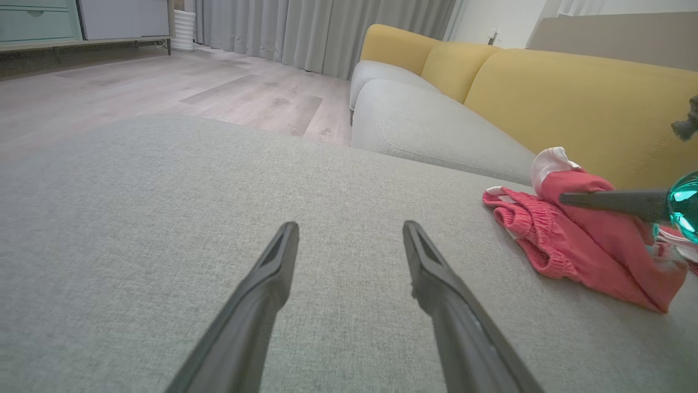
pixel (58, 103) depth from viewpoint: 115.4 cm
pixel (474, 85) camera depth: 152.9 cm
viewer distance to pixel (165, 107): 138.0 cm
